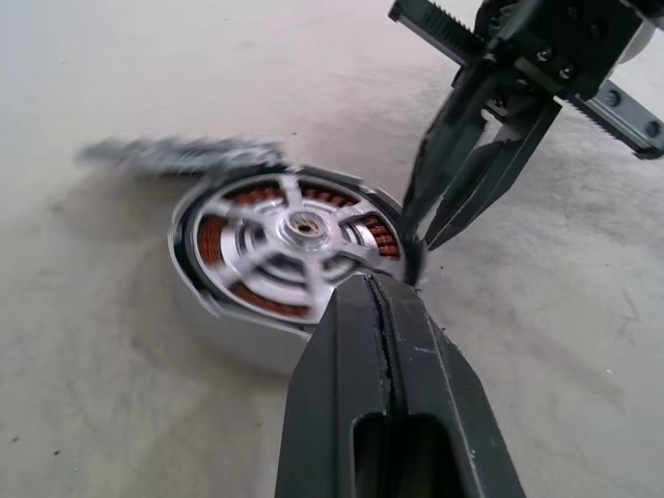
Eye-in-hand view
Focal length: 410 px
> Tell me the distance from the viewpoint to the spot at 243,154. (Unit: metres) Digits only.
0.195
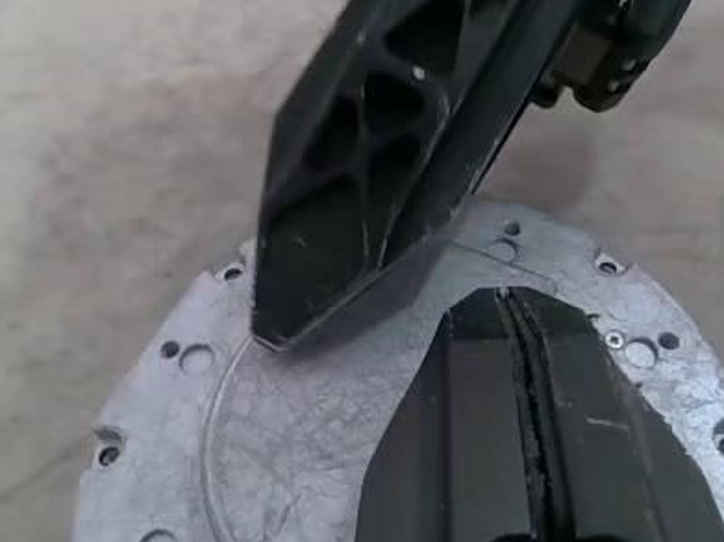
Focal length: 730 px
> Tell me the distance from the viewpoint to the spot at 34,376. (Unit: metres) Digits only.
0.141
